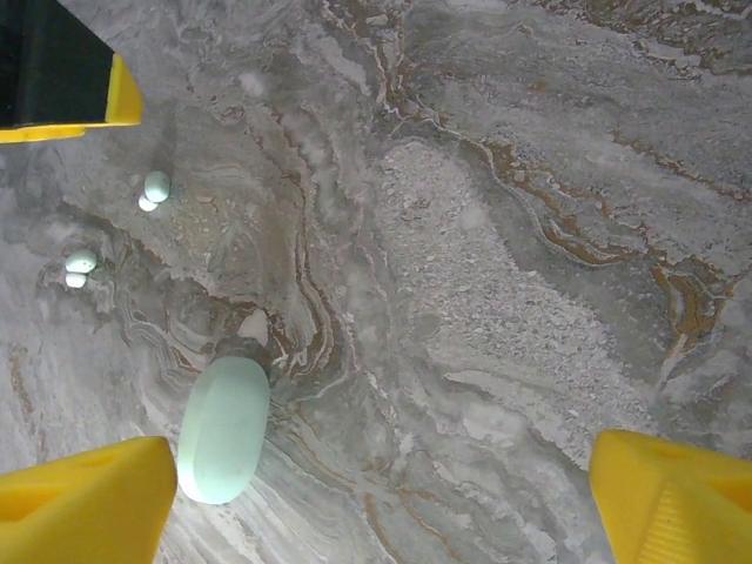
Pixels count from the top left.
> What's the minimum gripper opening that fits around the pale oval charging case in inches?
1.4in
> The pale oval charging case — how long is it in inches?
2.3in
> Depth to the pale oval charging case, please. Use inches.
7.2in
